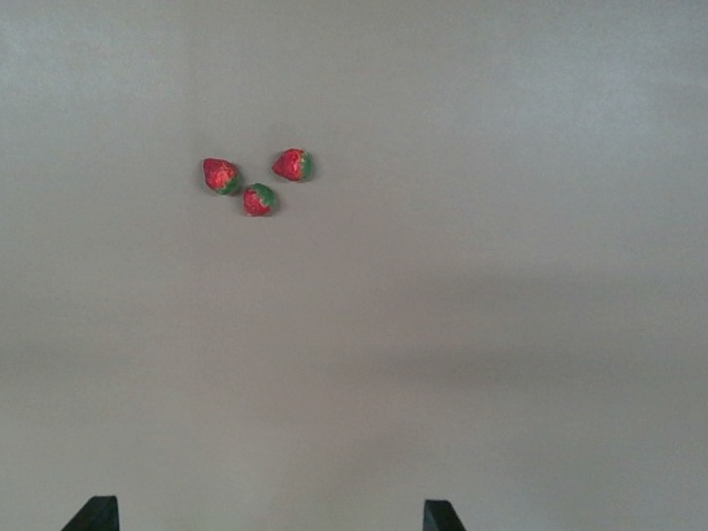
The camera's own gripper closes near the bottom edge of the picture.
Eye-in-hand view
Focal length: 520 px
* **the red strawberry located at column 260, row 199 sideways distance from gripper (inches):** left: 1.4
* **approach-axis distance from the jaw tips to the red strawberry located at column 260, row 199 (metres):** 0.380
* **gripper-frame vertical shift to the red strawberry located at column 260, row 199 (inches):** up: 5.6
